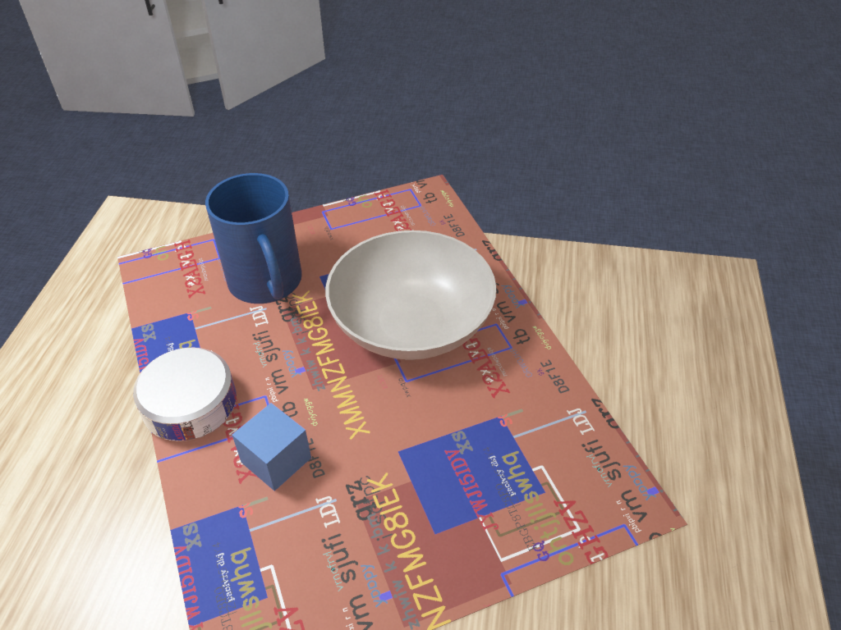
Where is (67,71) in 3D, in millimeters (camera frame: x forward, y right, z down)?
(2141, -987, -681)

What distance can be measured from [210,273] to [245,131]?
144.5cm

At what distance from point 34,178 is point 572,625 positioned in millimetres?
1936

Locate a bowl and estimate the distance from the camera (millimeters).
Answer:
(411, 294), 790 millimeters

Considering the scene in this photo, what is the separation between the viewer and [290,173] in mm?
2022

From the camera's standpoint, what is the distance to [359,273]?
2.560ft

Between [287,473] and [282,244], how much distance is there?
0.230 meters

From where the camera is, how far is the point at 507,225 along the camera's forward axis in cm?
187.1

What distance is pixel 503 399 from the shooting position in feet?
2.302

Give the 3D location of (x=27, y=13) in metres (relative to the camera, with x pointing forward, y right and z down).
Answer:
(2.023, -1.039, -0.798)

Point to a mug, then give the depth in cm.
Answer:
[255, 237], 72.4 cm

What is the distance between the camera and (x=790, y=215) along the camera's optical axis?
188.7cm

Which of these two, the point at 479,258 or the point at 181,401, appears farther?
the point at 479,258

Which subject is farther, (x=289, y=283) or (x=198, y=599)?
(x=289, y=283)

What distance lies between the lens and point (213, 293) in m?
0.799

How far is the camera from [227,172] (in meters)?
2.028

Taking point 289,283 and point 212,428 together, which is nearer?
point 212,428

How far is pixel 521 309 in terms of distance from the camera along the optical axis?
77.9 centimetres

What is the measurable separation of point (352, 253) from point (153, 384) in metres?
0.229
